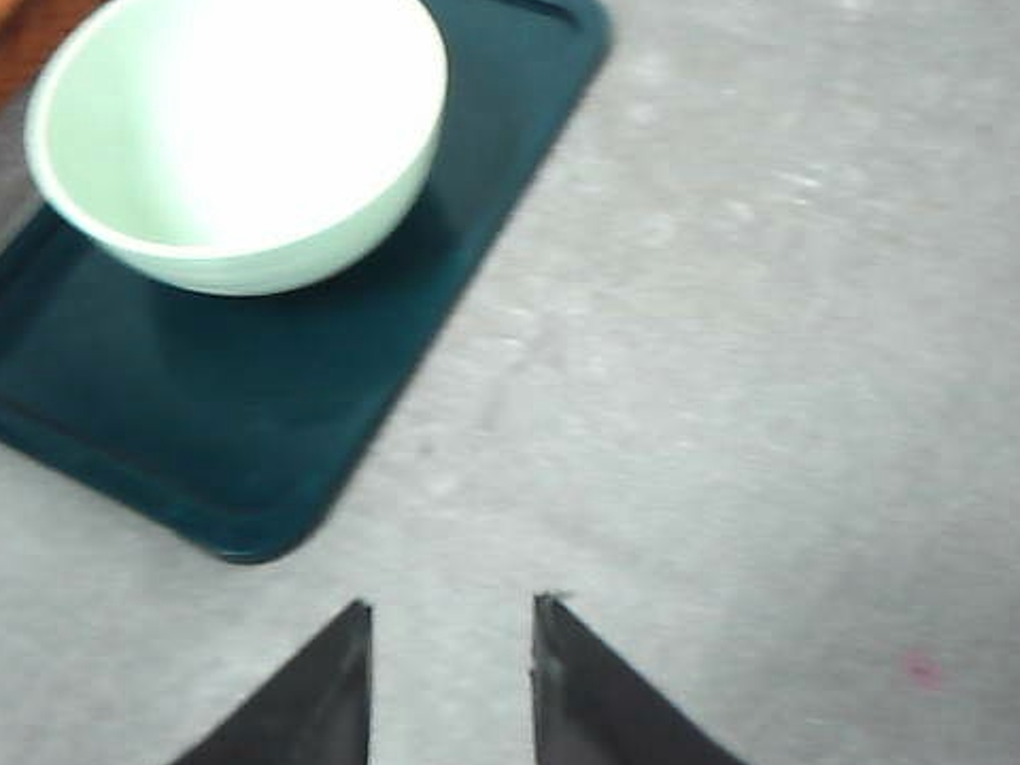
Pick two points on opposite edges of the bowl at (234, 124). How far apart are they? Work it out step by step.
Actual size ~ 13.3 cm
Edges: (26, 122), (438, 122)
Size in pixels = 438 - 26 = 412 px
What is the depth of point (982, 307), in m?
0.322
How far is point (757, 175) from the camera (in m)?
0.355
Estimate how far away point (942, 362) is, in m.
0.314
